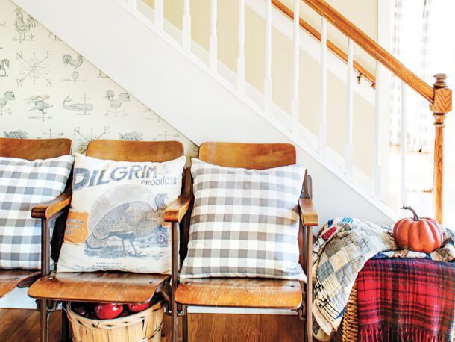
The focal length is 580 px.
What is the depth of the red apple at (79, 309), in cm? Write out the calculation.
Edge pixels: (70, 305), (87, 313)
Real span ≈ 7.5 cm
Span in the image = √((87 − 70)² + (313 − 305)²) = 19 px
Distance from the camera = focal length × real span / span in the image = 580 × 7.5 / 19 = 228.9 cm
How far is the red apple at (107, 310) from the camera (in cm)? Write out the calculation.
Edge pixels: (94, 311), (123, 310)
Real span ≈ 11.3 cm
Span in the image = √((123 − 94)² + (311 − 310)²) = 29 px
Distance from the camera = focal length × real span / span in the image = 580 × 11.3 / 29 = 226.0 cm
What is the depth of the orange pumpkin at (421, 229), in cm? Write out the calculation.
Edge pixels: (392, 232), (443, 232)
Real span ≈ 20.8 cm
Span in the image = 443 − 392 = 51 px
Distance from the camera = focal length × real span / span in the image = 580 × 20.8 / 51 = 236.5 cm
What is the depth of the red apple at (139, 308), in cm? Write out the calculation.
Edge pixels: (127, 308), (150, 305)
Real span ≈ 9.0 cm
Span in the image = √((150 − 127)² + (308 − 305)²) = 23 px
Distance from the camera = focal length × real span / span in the image = 580 × 9.0 / 23 = 227.0 cm
